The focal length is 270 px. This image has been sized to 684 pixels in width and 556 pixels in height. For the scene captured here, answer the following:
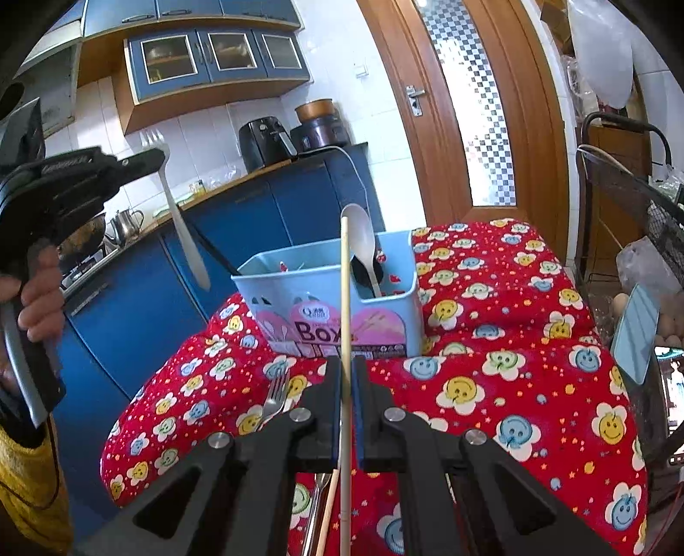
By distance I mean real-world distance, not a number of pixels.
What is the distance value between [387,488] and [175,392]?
0.989ft

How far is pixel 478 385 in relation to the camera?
18.5cm

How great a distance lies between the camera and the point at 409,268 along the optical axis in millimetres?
256

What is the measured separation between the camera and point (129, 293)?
57.6 cm

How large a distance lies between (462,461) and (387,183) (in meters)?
1.62

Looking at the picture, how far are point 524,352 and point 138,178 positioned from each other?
0.37 m

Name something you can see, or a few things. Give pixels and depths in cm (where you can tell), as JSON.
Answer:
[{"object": "pale chopstick", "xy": [345, 299]}, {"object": "silver fork", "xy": [181, 221]}, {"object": "blue box", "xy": [386, 316], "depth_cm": 22.8}]

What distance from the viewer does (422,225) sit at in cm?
156.5

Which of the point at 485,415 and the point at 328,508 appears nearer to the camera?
the point at 328,508

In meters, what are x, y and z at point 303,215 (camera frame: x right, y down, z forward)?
(-0.168, -0.274, 1.126)

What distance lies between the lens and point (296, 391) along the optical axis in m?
0.24

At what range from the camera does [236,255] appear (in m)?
0.87

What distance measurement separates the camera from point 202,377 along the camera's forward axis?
0.994 feet

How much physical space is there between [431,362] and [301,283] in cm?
13.9

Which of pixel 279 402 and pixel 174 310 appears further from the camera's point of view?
pixel 174 310

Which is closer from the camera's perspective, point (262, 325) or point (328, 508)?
point (328, 508)

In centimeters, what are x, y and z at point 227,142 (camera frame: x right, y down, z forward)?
(-64.8, -78.4, 127.5)

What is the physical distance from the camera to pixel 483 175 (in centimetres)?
118.2
